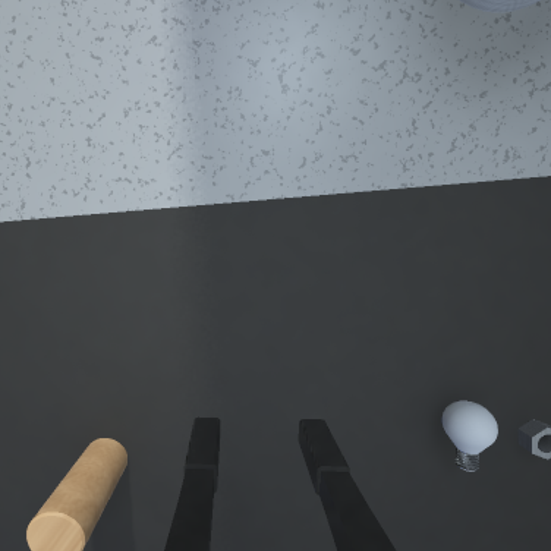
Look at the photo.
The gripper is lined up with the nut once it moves 19.3 cm to the right and 7.0 cm down.
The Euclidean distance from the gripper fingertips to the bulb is 15.5 cm.
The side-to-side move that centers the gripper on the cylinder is 8.8 cm to the left.
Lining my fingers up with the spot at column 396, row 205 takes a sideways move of 8.9 cm to the right.
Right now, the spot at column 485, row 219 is 18.8 cm from the gripper tips.
